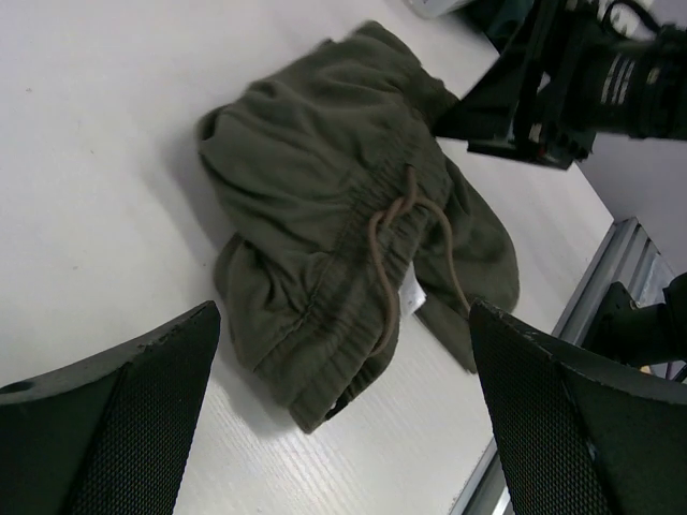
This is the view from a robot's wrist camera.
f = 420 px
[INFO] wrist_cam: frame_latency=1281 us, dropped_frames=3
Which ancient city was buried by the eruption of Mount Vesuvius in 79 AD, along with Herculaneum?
Pompeii was buried along with Herculaneum when Mount Vesuvius erupted in 79 AD.

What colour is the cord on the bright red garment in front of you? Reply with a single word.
Brown, though the garment is olive-green.

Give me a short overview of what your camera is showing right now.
A dark olive-green garment with a brown cord lies crumpled on a pale, flat surface. My two dark gripper fingers reach in from the bottom corners, and a black mechanical part, possibly another robot arm, extends in from the upper right. A metal rail runs along the edge of the surface on the right.

how far is the small white label at x=413, y=295 in front of gripper along the direction its pointing
Approx. 9 centimetres.

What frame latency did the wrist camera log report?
The log reported a frame latency of 1281 us.

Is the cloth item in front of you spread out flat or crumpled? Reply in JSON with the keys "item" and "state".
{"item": "cloth item", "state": "crumpled"}

